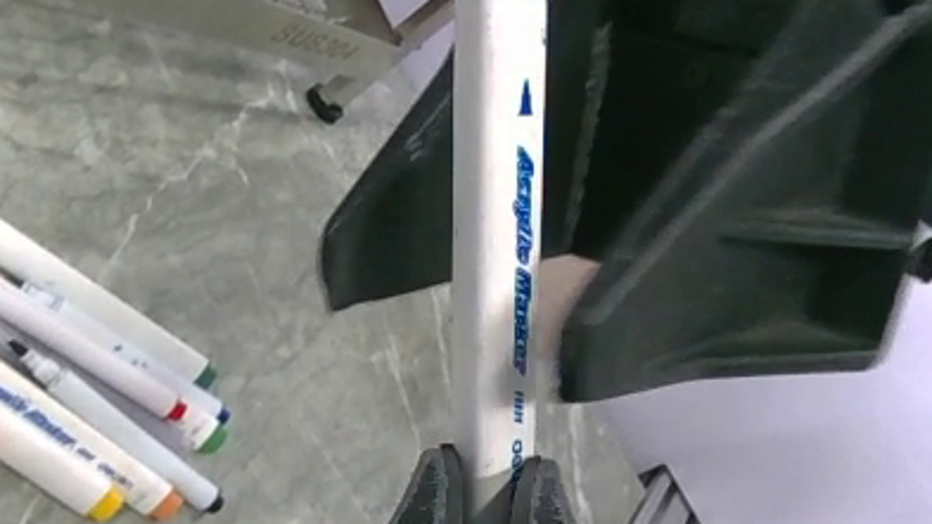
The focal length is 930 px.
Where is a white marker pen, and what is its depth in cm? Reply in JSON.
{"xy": [489, 216], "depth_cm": 12.6}
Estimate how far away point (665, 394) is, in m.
0.72
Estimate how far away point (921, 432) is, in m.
0.67
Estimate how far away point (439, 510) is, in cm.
11.4
